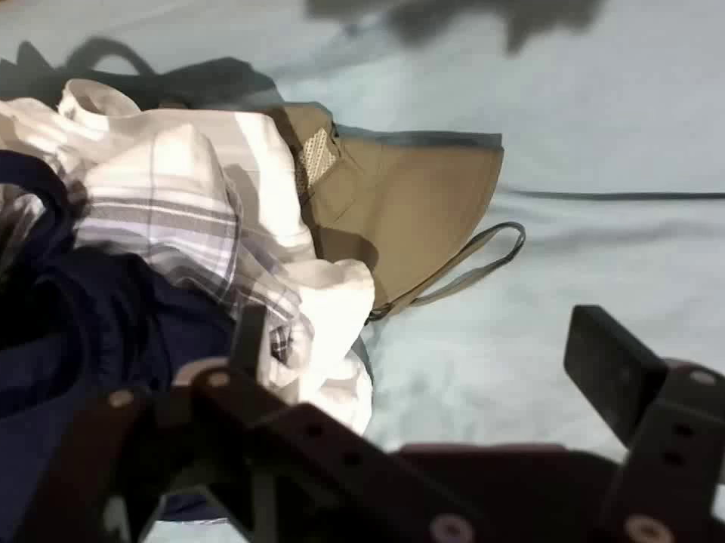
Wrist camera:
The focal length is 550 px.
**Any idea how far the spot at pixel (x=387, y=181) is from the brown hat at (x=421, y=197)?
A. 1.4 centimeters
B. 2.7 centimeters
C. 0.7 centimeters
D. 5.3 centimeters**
B

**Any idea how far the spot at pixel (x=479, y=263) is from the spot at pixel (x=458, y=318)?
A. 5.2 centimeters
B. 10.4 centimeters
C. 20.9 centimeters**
A

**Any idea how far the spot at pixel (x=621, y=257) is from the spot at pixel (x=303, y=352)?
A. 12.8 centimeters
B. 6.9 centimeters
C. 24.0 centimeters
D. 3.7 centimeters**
C

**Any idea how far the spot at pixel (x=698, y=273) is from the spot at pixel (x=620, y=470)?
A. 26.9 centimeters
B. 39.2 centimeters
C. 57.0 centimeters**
B

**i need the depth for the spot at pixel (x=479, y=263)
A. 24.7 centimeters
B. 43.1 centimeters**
B

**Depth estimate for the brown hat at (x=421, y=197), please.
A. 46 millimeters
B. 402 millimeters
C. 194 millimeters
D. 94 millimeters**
B

